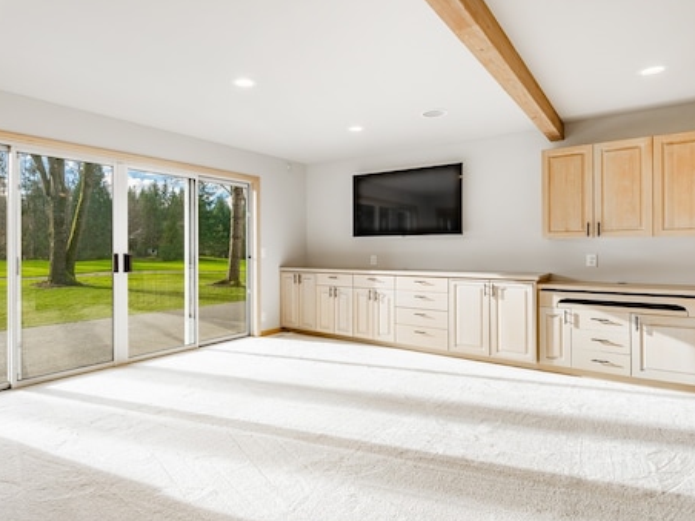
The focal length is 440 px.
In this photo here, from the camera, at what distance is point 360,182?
20.2 feet

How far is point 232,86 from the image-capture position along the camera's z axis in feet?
11.1

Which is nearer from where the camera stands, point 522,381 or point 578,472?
point 578,472

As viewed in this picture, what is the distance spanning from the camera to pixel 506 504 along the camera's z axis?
7.01 ft

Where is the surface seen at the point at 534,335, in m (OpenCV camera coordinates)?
(1.77, 0.72, 4.48)

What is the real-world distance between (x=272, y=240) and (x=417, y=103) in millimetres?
2859

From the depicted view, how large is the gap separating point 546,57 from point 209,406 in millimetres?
3465

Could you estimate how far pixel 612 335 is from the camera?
4.16 meters

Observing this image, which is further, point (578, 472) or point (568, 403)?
point (568, 403)

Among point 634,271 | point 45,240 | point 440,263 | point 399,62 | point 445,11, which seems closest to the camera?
point 445,11

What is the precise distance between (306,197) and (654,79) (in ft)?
14.1

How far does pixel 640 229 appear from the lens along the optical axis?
4.26 meters

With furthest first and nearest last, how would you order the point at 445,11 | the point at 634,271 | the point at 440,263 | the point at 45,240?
1. the point at 440,263
2. the point at 634,271
3. the point at 45,240
4. the point at 445,11

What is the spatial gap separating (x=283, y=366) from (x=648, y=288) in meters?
3.35

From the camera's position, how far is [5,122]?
3.29m

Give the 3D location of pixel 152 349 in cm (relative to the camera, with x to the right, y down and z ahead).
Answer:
(-215, 98, 462)

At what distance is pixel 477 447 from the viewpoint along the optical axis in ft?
8.94

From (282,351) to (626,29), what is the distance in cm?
411

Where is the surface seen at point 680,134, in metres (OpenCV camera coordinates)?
(2.81, -1.08, 4.06)

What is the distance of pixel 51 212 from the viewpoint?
3719mm

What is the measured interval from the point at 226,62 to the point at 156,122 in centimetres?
176

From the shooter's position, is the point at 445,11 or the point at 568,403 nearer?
the point at 445,11

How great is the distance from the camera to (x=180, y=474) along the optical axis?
225cm
